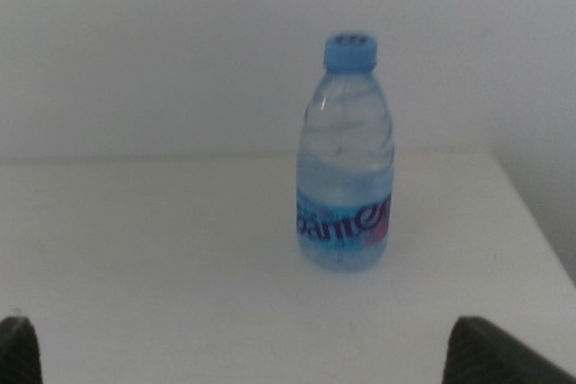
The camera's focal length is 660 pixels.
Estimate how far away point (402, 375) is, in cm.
38.8
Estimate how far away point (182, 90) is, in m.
0.592
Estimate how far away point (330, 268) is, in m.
0.471
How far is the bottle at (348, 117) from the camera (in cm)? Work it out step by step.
Real span ≈ 16.2 cm
Endpoints: (339, 270), (354, 33)
Span in the image = √((354 - 339)² + (270 - 33)²) = 237 px
Depth = focal length × real span / span in the image = 660 × 16.2 / 237 = 45.1 cm
